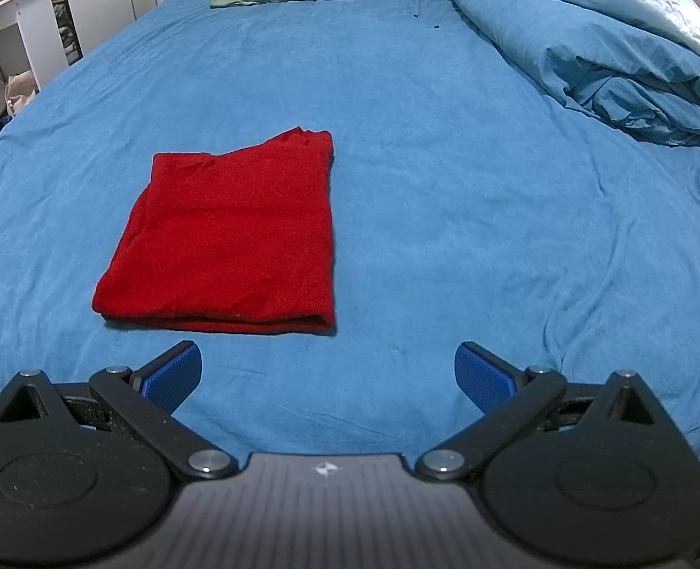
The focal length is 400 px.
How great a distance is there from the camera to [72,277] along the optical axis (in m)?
0.35

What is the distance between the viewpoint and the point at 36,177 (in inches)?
18.87

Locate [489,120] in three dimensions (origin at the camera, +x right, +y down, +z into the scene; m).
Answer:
(0.226, -0.257, 0.569)

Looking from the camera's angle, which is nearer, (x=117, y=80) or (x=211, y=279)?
(x=211, y=279)

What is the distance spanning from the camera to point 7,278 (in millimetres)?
344

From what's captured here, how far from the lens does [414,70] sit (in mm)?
710

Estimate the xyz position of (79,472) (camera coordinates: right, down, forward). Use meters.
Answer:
(-0.043, 0.031, 0.048)

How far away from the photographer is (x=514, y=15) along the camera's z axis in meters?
0.65

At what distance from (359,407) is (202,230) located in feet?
0.78

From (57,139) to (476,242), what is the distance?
0.73 meters

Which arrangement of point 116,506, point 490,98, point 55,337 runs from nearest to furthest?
point 116,506 < point 55,337 < point 490,98

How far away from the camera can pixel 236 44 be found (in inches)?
33.51

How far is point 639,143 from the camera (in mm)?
553

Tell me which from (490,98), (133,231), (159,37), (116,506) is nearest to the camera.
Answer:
(116,506)

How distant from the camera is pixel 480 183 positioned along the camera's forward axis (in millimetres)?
461

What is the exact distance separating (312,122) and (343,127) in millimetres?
51

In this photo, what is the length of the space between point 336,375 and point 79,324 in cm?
24.9

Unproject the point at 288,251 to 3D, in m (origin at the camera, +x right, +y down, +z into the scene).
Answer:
(-0.058, -0.031, 0.370)

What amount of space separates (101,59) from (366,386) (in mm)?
1149

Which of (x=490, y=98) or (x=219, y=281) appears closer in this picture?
(x=219, y=281)

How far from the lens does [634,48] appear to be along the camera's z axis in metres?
0.47

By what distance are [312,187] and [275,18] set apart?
3.019 ft

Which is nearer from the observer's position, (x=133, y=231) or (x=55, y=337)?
(x=55, y=337)
